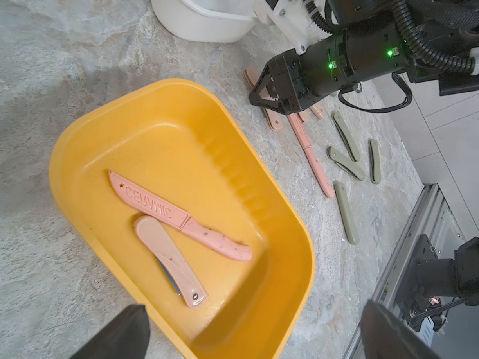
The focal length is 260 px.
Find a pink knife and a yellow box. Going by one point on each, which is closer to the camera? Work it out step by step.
Pink knife: at (143, 200), depth ≈ 25.2 cm
Yellow box: at (166, 137), depth ≈ 28.6 cm
Compare the depths: 25.2 < 28.6
Closer to the camera: pink knife
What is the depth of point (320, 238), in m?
0.394
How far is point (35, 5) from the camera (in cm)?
25.0
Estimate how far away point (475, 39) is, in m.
0.213
